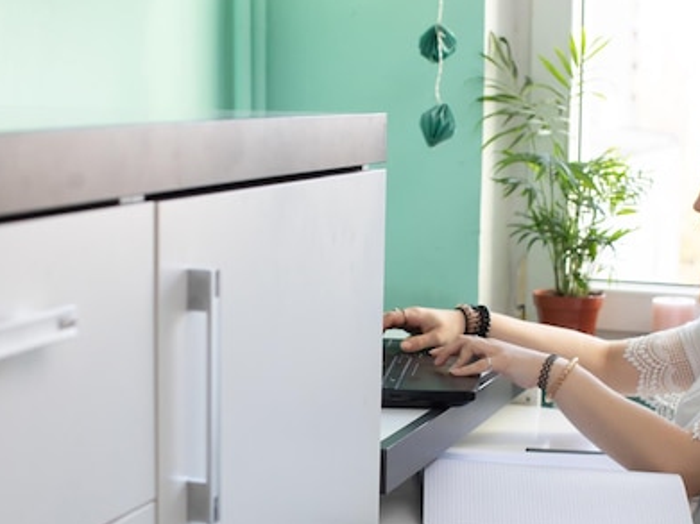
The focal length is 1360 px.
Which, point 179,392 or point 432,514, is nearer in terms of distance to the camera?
point 179,392

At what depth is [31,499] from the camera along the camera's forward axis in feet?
2.95

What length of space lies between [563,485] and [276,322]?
62 centimetres

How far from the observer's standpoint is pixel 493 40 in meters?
2.33

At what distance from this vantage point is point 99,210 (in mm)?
960

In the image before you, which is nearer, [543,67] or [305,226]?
[305,226]

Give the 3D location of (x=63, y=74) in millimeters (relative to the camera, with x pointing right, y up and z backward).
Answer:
(-394, 259, -1899)

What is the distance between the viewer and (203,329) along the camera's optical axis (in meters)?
1.10

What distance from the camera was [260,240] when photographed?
1.19 meters

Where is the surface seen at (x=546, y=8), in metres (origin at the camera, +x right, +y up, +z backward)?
(0.35, 0.45, -2.42)

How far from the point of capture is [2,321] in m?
0.85

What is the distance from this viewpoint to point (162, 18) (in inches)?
83.5

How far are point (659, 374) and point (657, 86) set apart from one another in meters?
0.59

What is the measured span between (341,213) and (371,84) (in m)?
1.06

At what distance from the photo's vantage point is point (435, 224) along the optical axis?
7.69ft

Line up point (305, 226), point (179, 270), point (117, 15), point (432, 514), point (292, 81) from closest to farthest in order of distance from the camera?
point (179, 270)
point (305, 226)
point (432, 514)
point (117, 15)
point (292, 81)

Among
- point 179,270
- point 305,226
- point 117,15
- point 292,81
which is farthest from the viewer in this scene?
point 292,81

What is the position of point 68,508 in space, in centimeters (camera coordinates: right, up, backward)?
(-19, -17, -94)

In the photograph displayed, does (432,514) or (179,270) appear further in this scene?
(432,514)

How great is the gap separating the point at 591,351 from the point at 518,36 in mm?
633

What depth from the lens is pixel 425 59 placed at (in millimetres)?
2318

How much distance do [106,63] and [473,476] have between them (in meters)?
0.80

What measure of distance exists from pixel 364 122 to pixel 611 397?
639 millimetres
